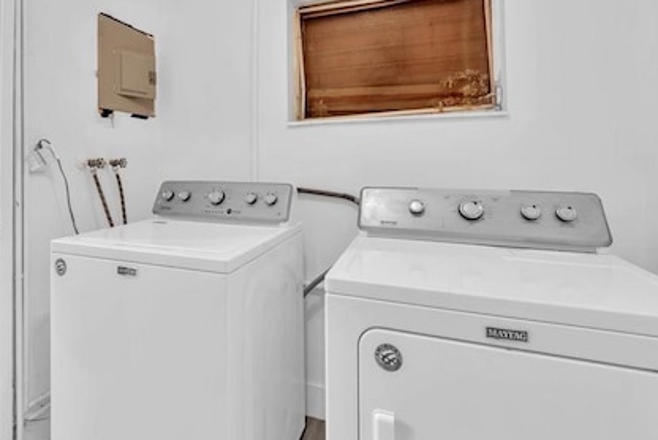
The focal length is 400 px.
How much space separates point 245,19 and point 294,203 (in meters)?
0.96

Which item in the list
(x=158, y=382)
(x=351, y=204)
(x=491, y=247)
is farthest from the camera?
(x=351, y=204)

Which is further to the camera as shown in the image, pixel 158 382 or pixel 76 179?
pixel 76 179

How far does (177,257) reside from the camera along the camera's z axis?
3.59ft

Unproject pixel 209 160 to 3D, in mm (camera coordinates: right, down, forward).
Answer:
(-636, -315, 2001)

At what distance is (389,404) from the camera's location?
91 cm

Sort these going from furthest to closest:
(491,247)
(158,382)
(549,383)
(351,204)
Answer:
1. (351,204)
2. (491,247)
3. (158,382)
4. (549,383)

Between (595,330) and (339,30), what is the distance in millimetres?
1633

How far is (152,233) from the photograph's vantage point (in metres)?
1.41

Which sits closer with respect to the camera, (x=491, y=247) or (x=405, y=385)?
(x=405, y=385)

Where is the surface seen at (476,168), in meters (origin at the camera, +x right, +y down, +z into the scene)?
(0.58, -0.22, 1.72)

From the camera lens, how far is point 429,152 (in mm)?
1760

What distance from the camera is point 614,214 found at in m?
1.63

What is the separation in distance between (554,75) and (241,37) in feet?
4.49

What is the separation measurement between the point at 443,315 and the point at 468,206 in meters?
0.64

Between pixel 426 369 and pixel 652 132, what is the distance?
1253mm

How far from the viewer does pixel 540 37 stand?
1623 millimetres

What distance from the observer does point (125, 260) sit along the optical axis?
113 centimetres

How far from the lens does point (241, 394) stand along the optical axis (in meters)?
1.17

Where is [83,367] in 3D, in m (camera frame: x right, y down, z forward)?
(-0.78, 0.46, 1.20)

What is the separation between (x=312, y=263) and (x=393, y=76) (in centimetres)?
96

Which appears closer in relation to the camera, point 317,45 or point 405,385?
point 405,385

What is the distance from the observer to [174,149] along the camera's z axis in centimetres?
206
